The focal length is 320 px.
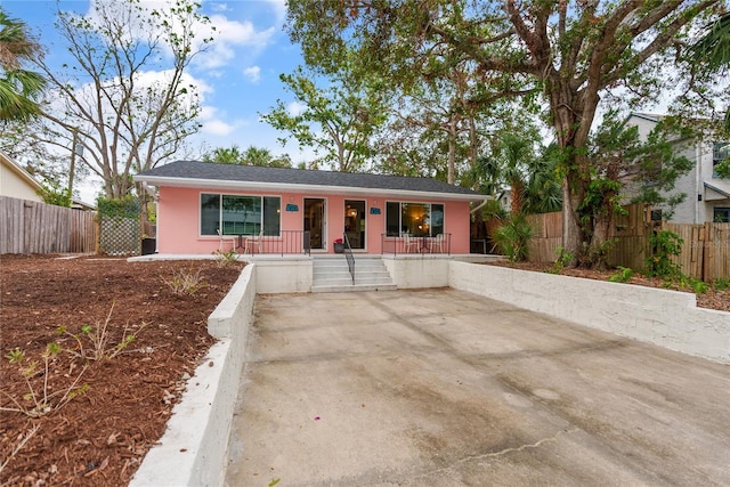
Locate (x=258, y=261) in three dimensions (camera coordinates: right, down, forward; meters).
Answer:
(-2.68, 0.46, 8.02)

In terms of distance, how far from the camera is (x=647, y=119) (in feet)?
46.7

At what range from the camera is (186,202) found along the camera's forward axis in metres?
9.29

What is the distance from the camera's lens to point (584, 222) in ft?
23.5

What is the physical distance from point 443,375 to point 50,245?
12.6m

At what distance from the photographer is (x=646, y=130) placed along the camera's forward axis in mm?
15016

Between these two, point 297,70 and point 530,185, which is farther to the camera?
point 297,70

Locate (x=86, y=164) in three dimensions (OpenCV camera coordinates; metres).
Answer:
(-15.87, -4.48, 18.14)

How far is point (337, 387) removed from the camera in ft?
9.99

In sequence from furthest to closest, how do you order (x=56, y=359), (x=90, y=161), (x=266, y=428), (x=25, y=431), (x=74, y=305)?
(x=90, y=161)
(x=74, y=305)
(x=266, y=428)
(x=56, y=359)
(x=25, y=431)

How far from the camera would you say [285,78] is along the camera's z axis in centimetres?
1814

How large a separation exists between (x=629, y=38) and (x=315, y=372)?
7.66m

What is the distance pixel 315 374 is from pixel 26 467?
93.3 inches

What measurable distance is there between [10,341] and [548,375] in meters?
4.57

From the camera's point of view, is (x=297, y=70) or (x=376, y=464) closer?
(x=376, y=464)

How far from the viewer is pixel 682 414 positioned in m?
2.66

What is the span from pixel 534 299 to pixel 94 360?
684 centimetres

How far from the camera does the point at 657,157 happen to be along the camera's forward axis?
11.2m

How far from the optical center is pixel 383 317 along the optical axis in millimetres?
5770

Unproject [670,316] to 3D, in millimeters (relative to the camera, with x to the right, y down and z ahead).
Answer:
(4105, 982, 4289)

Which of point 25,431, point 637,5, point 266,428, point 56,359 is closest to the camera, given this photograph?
point 25,431

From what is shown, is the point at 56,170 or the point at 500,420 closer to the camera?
the point at 500,420

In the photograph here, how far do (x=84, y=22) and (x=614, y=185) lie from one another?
20.5 m
